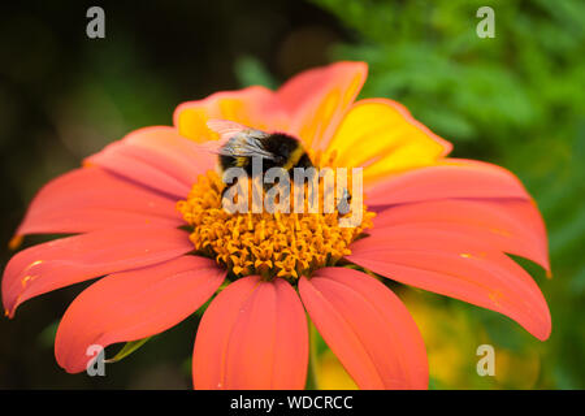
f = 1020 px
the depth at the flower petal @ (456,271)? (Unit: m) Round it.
0.12 meters.

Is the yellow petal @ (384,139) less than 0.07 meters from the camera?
No.

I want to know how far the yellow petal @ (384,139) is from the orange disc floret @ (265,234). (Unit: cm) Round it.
3 centimeters.

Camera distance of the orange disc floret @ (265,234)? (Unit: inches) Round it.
5 inches.

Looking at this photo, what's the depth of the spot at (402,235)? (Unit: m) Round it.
0.13 meters.

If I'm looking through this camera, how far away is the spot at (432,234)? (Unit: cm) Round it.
12 centimeters.

